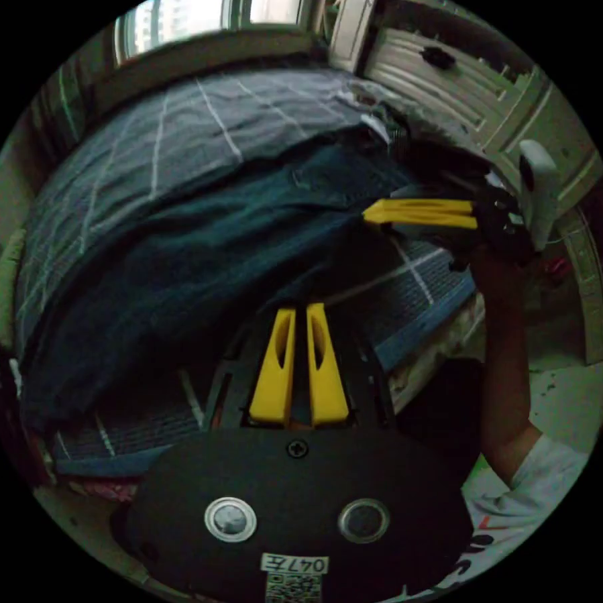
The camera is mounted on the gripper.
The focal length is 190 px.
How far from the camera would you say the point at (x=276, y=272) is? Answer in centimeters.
Approximately 32.8cm

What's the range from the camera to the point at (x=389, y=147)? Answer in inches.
Approximately 18.4in

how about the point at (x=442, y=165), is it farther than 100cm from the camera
No

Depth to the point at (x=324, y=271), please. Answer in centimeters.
Approximately 34.8cm

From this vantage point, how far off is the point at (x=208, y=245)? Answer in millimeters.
Approximately 316mm

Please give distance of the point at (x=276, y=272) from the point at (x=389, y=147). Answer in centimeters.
Approximately 58.8cm

